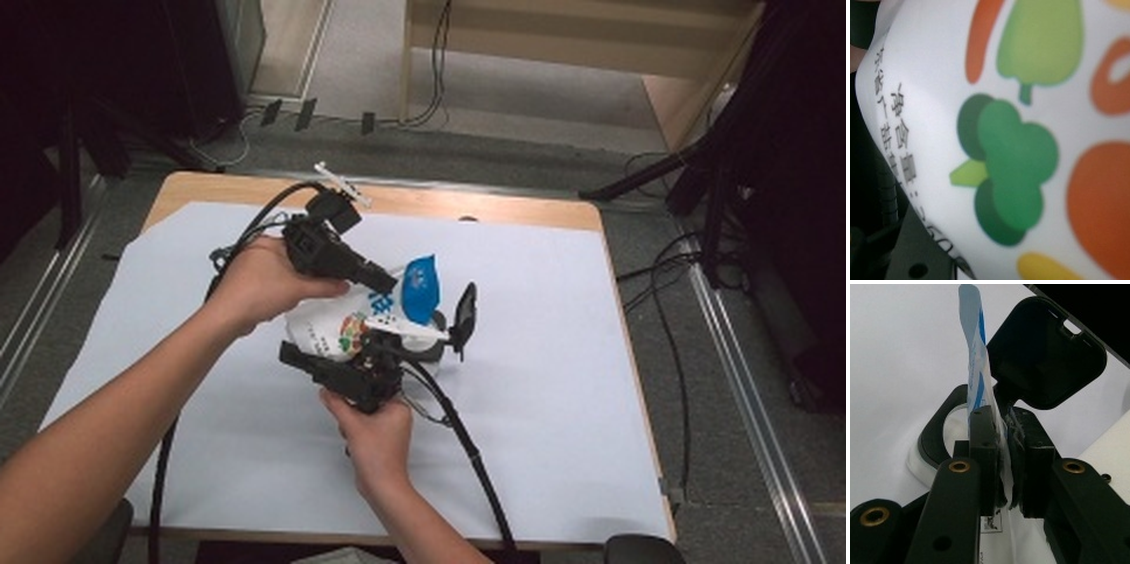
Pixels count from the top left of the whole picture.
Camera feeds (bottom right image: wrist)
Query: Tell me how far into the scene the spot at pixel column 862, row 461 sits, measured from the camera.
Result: 22.4 centimeters.
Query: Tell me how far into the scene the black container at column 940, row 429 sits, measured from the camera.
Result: 18.2 centimeters.
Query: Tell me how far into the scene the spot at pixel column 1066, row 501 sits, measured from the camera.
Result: 6.6 centimeters.
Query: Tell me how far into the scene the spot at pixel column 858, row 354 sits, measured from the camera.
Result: 25.7 centimeters.
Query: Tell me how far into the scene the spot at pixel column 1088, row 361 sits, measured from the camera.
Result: 17.4 centimeters.
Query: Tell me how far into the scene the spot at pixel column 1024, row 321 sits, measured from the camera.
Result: 17.0 centimeters.
